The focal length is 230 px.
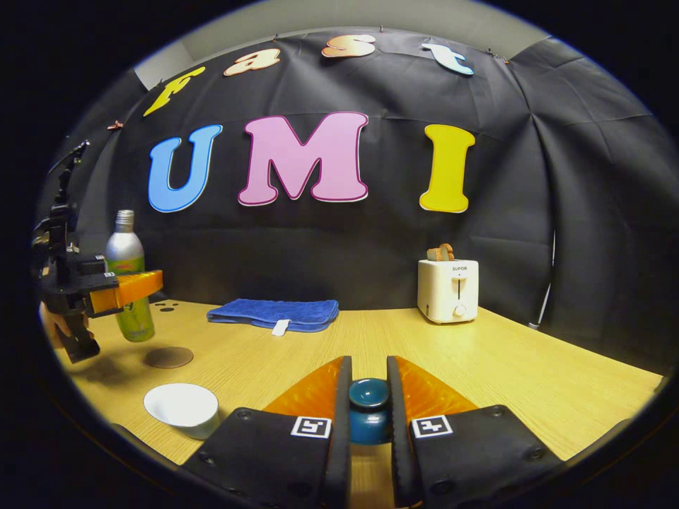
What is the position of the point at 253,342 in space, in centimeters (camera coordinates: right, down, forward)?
(-19.3, 21.3, 43.6)

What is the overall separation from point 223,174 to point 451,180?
0.704m

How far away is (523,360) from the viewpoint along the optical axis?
0.235 metres

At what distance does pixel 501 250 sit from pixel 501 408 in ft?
2.148

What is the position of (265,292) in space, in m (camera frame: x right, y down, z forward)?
(-0.244, 0.137, 0.705)

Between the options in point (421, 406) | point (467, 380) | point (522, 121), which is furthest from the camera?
point (522, 121)

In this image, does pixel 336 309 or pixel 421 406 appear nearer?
pixel 421 406

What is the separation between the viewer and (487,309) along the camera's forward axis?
1.884ft

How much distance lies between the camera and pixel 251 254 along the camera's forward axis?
0.676m

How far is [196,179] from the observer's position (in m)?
0.589

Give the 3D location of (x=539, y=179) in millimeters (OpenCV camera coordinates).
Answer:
(630, -287, 478)

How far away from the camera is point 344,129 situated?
578 millimetres

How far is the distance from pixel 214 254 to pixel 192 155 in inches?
15.28

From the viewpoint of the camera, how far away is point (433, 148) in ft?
1.847

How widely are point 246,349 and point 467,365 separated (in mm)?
407

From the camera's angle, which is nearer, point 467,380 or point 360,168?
point 467,380

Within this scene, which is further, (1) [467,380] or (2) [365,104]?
(2) [365,104]

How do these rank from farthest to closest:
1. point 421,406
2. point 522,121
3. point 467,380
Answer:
point 522,121
point 467,380
point 421,406

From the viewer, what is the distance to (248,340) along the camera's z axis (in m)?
0.445

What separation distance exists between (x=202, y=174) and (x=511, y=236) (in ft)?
3.220

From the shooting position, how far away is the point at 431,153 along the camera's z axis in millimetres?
569

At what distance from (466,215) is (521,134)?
1.368 feet

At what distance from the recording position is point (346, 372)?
11.5cm
